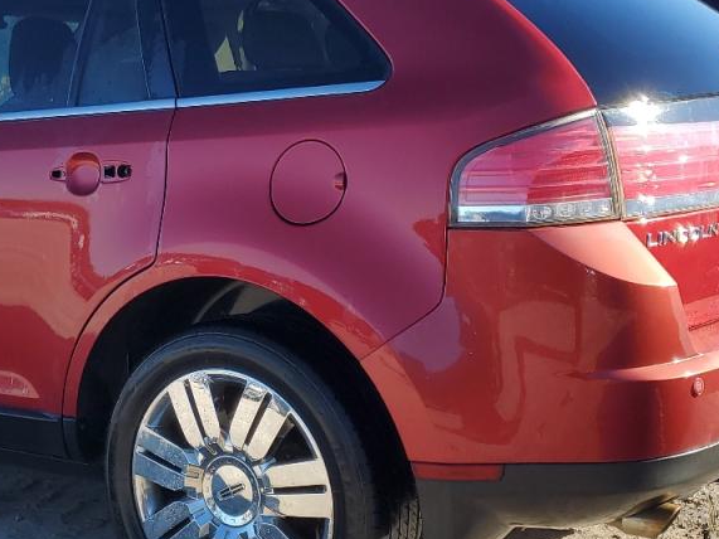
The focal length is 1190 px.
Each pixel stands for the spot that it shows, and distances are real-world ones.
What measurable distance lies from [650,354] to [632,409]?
12 cm

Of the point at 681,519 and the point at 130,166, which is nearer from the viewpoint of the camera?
the point at 130,166

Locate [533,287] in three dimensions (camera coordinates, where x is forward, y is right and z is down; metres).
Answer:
(2.51, 0.35, 0.04)

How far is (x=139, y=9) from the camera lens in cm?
323

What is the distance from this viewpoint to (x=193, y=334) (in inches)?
117

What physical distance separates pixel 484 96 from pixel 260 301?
89 cm

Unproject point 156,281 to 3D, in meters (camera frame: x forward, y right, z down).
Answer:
(2.98, -0.51, 0.03)

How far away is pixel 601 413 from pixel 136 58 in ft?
5.05

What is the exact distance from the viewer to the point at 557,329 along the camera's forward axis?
251cm

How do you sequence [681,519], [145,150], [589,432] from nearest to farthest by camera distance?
1. [589,432]
2. [145,150]
3. [681,519]

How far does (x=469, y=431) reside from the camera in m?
2.61

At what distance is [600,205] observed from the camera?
2.55 meters

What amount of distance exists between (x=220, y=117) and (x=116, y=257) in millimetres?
463

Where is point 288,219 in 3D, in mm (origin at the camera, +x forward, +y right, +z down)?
(2766, -165, -115)

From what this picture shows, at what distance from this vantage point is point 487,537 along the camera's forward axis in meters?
2.73

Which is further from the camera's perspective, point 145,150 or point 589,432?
point 145,150

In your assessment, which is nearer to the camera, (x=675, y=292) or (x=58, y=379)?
(x=675, y=292)

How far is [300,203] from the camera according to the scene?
9.04ft

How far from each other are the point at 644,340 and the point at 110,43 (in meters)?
1.64

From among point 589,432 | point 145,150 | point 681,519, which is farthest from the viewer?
point 681,519

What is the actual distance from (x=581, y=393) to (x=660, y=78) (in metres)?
0.79

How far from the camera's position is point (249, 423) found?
2877 mm

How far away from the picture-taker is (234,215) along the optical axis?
284 centimetres
